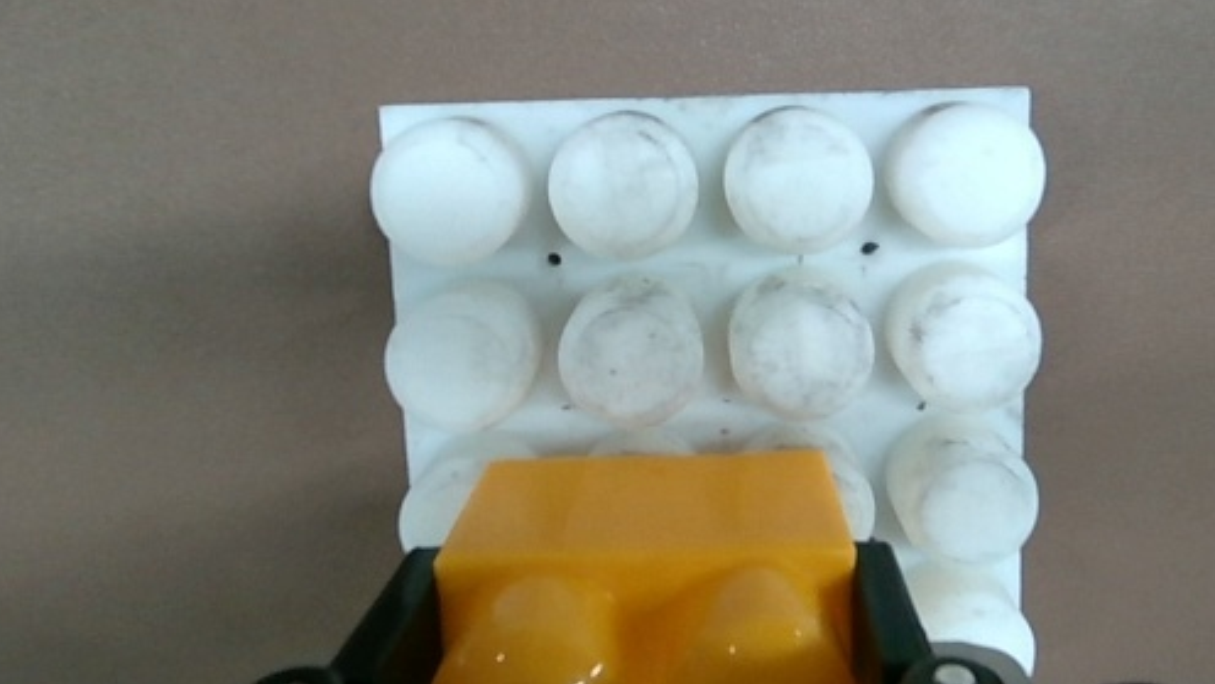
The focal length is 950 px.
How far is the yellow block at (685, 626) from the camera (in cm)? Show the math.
Physical size ≈ 5.9 cm
Opposite edges: (444, 632), (848, 623)
Size in pixels = √((848 - 444)² + (632 - 623)²) = 404 px
Distance from the camera = focal length · physical size / size in pixels = 950 · 5.9 / 404 = 13.9 cm
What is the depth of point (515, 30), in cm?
18.8
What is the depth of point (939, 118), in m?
0.172
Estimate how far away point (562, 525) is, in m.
0.147
